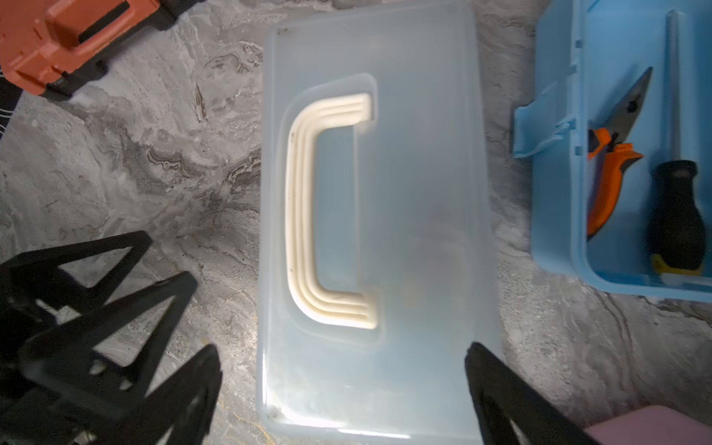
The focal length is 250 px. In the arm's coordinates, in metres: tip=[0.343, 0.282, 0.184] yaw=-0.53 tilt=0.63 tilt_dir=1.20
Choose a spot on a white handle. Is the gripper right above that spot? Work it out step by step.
White handle: pixel (332, 308)
Going straight down, the gripper lands at: (361, 317)
Offset right in the picture: about -0.019 m
Offset up in the picture: about 0.006 m
Picture right, in the arm's axes = (cos(yaw), sin(yaw)) = (cos(-0.53), sin(-0.53)) = (0.863, -0.506)
Picture up, in the arm's axes = (-sin(yaw), cos(yaw)) = (0.506, 0.863)
Move = offset right * picture right + offset up * picture up = -0.019 * (0.863, -0.506) + 0.006 * (0.506, 0.863) = (-0.013, 0.015) m
New position = tip + move = (0.343, 0.282) + (-0.013, 0.015) = (0.330, 0.297) m
Length of the move = sqrt((-0.013)^2 + 0.015^2) = 0.01985 m
Lined up (within 0.02 m)? 0.01985 < 0.02, so yes
